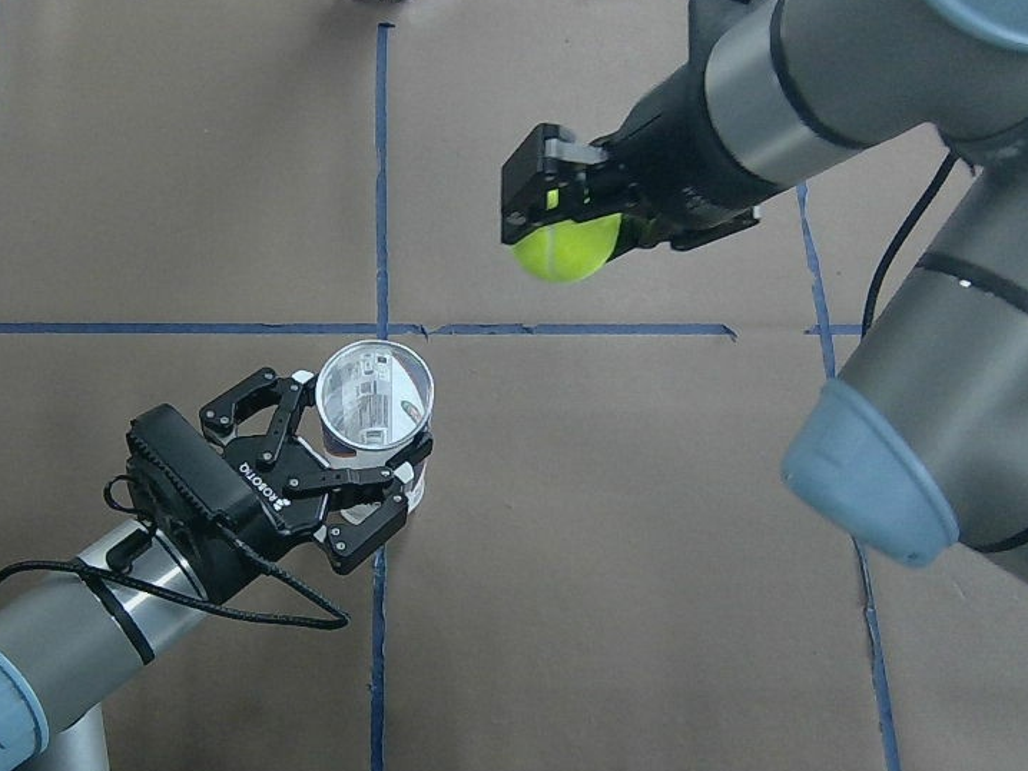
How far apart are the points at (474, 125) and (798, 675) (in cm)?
58.4
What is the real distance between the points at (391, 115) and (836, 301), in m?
0.454
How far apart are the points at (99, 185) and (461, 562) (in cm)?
49.5
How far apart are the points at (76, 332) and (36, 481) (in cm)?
14.2
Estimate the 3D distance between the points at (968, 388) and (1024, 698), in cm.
53.7
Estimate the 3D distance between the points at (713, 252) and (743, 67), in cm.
53.3
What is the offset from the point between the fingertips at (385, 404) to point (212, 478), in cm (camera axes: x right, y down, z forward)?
-8.8, 4.5, -14.6
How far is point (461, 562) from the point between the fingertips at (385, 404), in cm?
20.4
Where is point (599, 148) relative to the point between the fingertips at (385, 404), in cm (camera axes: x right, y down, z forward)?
11.2, -12.4, -16.0
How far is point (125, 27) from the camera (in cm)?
102.0
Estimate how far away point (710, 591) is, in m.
0.817
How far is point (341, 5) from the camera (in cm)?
102.4
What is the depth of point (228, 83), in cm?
98.7
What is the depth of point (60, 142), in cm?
96.7
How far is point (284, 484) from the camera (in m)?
0.621
